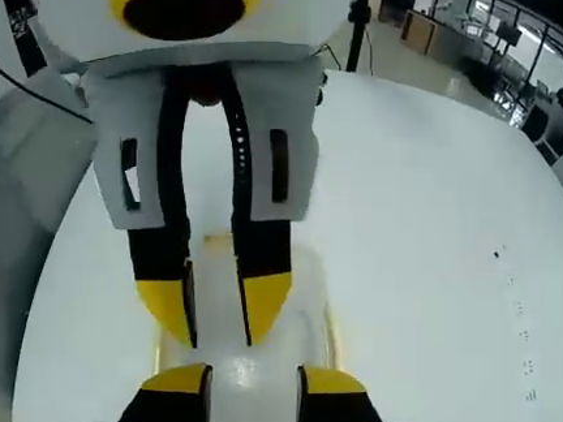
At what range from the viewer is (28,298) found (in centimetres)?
20.6

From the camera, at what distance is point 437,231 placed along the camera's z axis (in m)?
0.318

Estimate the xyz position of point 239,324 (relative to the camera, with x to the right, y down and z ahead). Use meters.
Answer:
(-0.035, 0.099, 0.222)

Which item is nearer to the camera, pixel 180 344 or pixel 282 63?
pixel 282 63

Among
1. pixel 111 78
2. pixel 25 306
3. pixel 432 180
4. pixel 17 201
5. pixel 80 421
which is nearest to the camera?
pixel 111 78

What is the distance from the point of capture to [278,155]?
10.2cm

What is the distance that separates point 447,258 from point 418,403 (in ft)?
0.575

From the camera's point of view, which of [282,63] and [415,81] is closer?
[282,63]

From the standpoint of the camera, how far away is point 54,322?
18.7 cm

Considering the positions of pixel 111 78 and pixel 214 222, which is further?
pixel 214 222

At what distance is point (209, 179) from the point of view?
32.6 cm

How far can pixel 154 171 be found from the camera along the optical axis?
0.307 feet

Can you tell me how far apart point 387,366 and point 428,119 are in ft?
1.661

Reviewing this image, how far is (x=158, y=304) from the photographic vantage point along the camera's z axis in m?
0.111

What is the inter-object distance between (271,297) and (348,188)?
9.84 inches

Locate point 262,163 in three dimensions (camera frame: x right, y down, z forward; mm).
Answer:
(-7, -17, 99)

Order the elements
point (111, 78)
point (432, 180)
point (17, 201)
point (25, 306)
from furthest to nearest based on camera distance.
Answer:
point (432, 180) > point (17, 201) > point (25, 306) > point (111, 78)

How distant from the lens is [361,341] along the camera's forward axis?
0.734 feet

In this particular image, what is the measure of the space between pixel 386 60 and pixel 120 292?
3.819m

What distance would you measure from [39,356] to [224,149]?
0.342 m

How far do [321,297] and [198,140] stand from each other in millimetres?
271

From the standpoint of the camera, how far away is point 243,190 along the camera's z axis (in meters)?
0.106

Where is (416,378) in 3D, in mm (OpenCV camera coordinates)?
(134, 153, 203)
